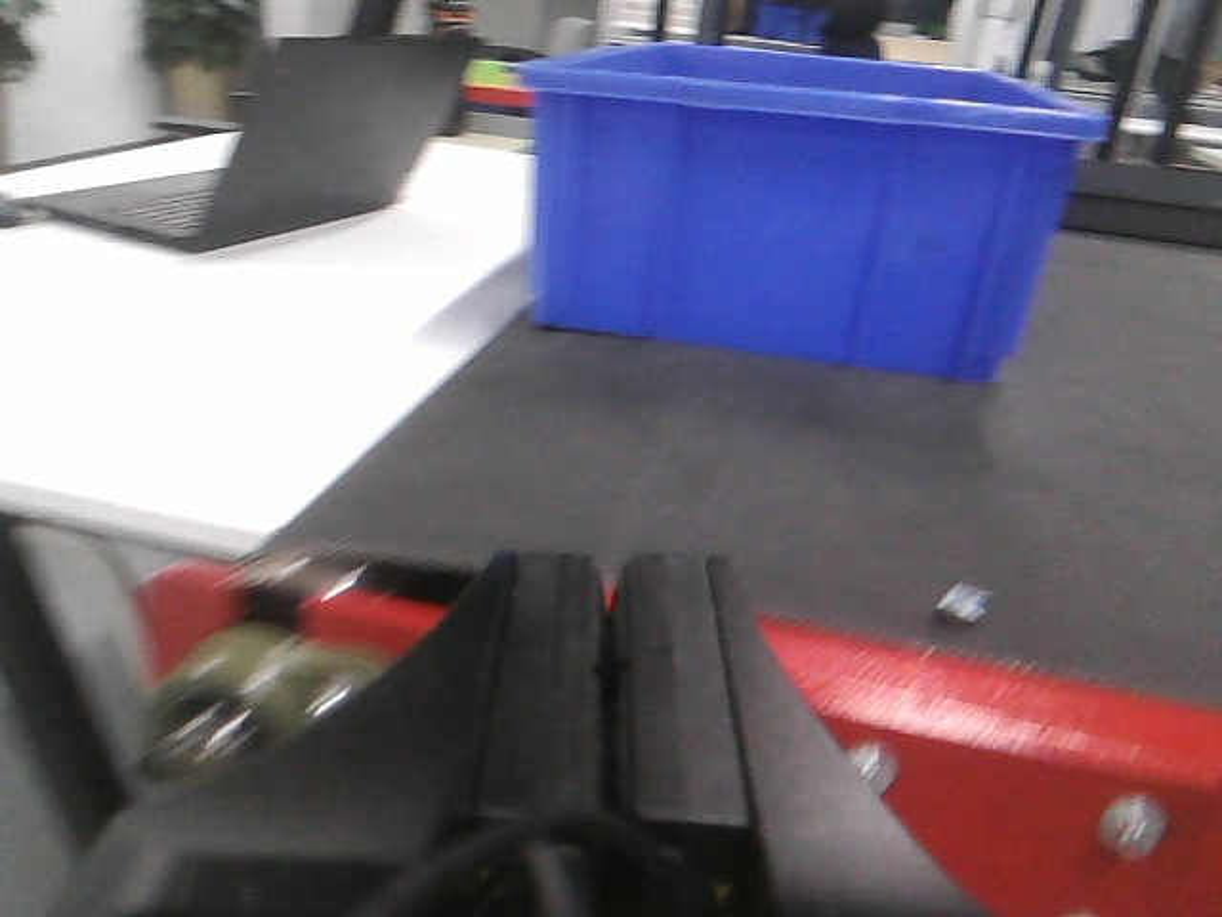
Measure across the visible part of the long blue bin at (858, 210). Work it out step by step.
Actual size ≈ 31.4 cm
Edges: (539, 169), (1050, 236)
Size in pixels = √((1050 - 539)² + (236 - 169)²) = 515 px
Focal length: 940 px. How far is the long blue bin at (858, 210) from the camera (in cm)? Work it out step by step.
Depth = focal length · actual size / size in pixels = 940 · 31.4 / 515 = 57.3 cm
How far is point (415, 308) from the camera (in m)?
0.71
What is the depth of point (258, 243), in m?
0.86
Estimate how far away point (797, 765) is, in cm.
8.0
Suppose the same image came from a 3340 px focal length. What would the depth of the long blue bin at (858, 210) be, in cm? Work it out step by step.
Depth = focal length · actual size / size in pixels = 3340 · 31.4 / 515 = 203.6 cm
